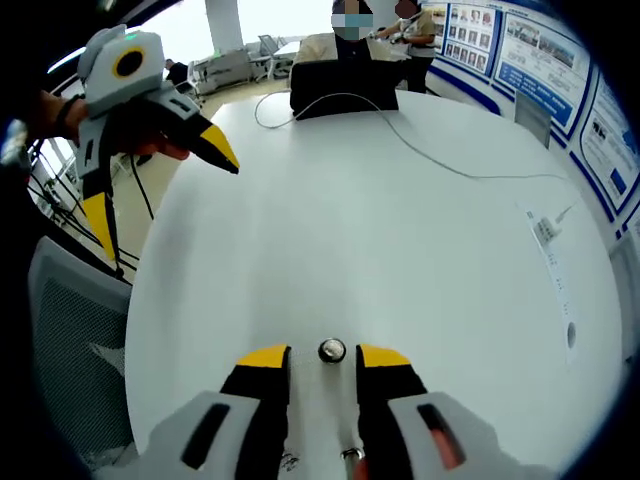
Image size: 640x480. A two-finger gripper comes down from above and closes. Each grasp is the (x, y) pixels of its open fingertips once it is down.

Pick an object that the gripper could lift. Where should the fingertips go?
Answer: [[330, 327], [333, 376]]

